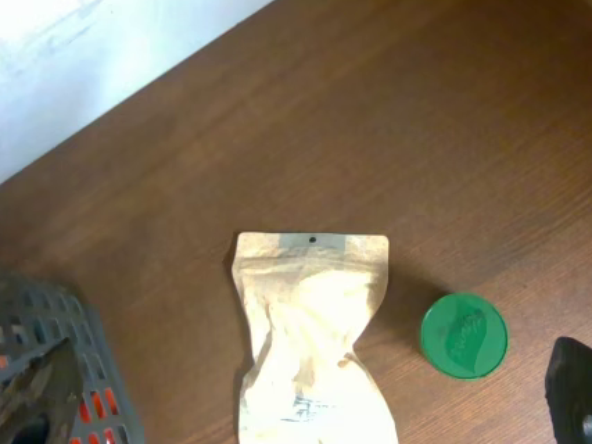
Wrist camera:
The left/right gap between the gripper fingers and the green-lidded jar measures 11.3 cm right.
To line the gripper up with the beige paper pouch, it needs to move 0.8 cm left.
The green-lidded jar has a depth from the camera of 34.8 cm.
